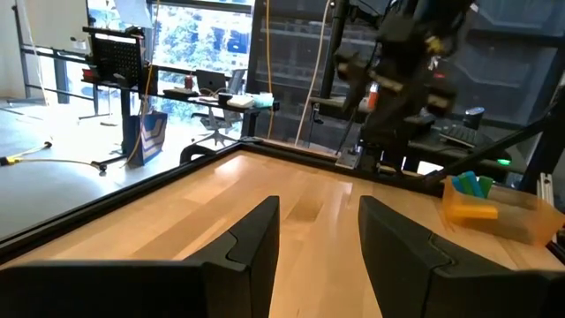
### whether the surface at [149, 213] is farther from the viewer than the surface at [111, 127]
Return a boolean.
false

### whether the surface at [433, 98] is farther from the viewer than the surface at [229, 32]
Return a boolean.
false

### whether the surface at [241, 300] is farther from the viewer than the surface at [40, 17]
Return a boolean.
false

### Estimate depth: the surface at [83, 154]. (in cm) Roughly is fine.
296 centimetres

